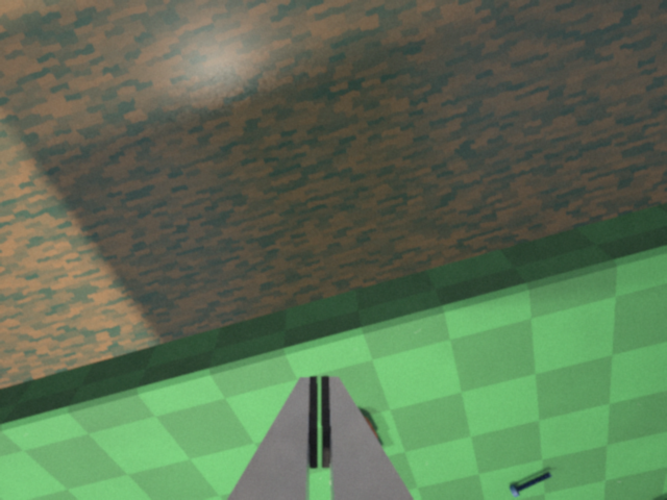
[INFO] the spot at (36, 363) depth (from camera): 49.6 inches.
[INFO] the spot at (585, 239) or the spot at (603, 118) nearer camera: The spot at (585, 239).
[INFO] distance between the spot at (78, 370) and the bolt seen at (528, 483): 9.3 inches.
